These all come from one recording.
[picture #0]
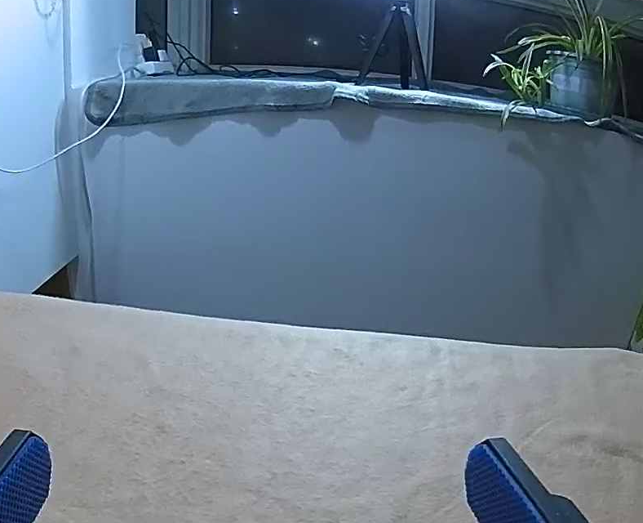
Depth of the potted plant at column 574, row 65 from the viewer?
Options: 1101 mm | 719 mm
719 mm
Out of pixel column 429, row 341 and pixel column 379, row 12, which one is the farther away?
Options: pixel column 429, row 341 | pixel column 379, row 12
pixel column 379, row 12
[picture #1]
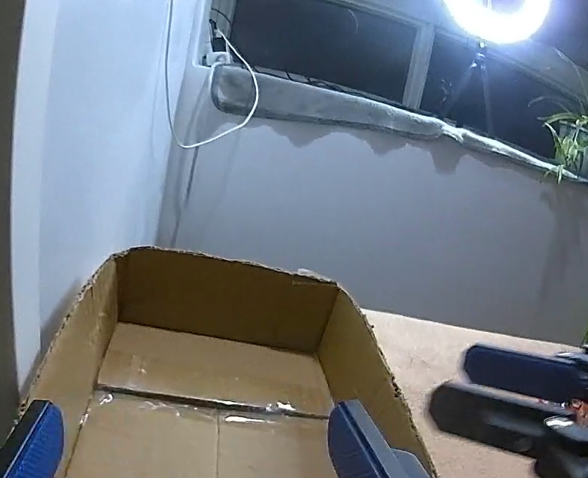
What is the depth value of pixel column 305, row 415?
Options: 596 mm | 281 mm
281 mm
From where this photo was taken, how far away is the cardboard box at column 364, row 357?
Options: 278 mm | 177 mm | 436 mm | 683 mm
278 mm
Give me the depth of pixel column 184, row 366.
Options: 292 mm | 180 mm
292 mm
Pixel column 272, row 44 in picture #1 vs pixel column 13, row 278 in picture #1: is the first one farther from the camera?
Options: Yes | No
Yes
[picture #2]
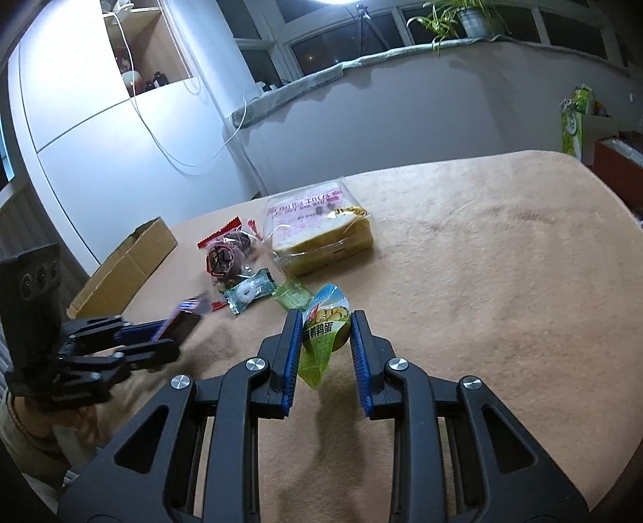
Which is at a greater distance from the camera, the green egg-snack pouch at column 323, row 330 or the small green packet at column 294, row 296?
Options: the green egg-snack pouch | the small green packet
the small green packet
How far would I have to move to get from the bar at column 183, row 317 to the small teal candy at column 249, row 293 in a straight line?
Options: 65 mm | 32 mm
65 mm
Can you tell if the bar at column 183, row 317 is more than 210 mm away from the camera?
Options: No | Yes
No
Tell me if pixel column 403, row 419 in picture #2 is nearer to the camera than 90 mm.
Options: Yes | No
Yes
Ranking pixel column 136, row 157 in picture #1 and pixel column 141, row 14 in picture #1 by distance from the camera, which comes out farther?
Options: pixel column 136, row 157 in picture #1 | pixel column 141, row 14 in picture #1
pixel column 136, row 157 in picture #1
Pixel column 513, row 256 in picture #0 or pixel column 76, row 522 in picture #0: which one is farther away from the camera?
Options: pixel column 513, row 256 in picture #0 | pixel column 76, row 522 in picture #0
pixel column 513, row 256 in picture #0
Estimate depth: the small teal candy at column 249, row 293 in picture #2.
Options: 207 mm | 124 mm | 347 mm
207 mm
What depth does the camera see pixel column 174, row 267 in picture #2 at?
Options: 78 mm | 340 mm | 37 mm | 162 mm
340 mm
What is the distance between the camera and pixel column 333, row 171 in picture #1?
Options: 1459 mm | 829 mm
829 mm
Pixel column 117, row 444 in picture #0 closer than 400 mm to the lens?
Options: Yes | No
Yes
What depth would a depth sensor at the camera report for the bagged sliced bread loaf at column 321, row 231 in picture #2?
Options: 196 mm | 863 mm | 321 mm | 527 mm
196 mm
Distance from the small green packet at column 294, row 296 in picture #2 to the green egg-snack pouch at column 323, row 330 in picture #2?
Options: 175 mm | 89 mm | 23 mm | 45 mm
89 mm
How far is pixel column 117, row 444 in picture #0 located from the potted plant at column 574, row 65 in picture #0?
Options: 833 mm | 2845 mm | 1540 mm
833 mm
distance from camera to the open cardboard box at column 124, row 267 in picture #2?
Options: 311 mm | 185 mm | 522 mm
311 mm
